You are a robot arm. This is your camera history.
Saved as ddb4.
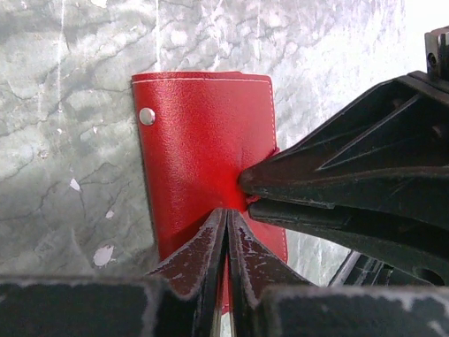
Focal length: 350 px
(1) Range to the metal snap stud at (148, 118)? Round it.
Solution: It's roughly 0.13 m from the lens.
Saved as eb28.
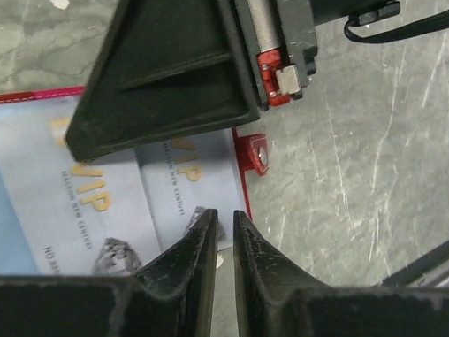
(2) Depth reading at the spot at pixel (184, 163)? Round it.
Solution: It's about 0.18 m away.
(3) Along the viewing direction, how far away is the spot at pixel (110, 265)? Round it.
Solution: The camera is 0.17 m from the spot at pixel (110, 265).
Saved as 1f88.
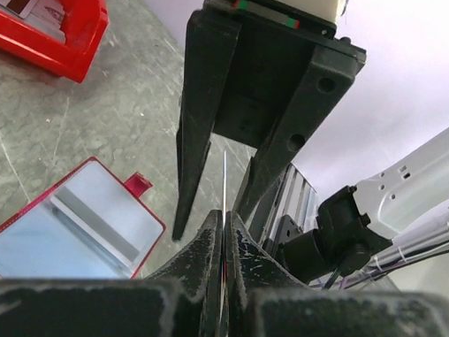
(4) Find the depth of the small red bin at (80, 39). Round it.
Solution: Maybe 0.36 m.
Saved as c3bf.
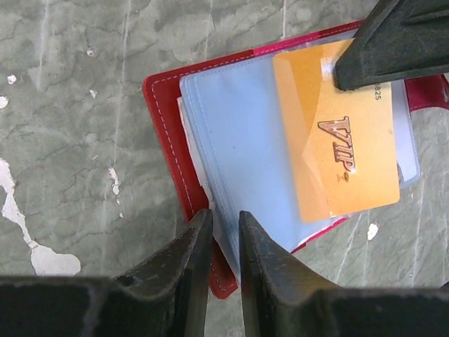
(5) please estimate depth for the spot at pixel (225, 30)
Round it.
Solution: It's about 0.16 m away.
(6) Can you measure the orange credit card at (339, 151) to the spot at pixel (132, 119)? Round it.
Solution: Around 0.10 m.
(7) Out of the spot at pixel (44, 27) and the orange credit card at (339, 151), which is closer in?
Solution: The closer one is the spot at pixel (44, 27).
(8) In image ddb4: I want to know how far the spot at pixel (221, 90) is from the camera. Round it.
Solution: Approximately 0.16 m.
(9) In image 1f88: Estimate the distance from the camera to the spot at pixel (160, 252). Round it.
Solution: I'd estimate 0.34 m.
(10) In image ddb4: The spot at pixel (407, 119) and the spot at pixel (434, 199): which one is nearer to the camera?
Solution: Pretty sure it's the spot at pixel (434, 199).
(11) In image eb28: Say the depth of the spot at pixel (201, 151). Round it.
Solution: That's 0.19 m.
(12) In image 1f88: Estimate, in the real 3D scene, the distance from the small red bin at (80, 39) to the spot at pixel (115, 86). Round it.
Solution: I get 0.08 m.
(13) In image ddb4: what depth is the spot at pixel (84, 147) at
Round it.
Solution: Somewhere near 0.12 m.
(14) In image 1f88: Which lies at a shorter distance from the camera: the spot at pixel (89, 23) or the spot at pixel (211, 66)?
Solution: That would be the spot at pixel (211, 66).
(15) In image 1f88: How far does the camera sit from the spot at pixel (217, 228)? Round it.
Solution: The spot at pixel (217, 228) sits about 0.12 m away.
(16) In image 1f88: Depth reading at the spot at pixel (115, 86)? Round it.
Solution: Approximately 0.44 m.
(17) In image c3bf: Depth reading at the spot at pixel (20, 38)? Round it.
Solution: 0.12 m or so.
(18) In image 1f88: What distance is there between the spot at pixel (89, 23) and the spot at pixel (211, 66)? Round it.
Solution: It comes to 0.27 m.
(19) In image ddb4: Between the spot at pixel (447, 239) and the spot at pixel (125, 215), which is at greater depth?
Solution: The spot at pixel (125, 215) is more distant.
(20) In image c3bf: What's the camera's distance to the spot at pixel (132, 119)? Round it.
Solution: That's 0.14 m.
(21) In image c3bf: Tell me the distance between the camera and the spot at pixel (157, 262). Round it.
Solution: Close to 0.09 m.
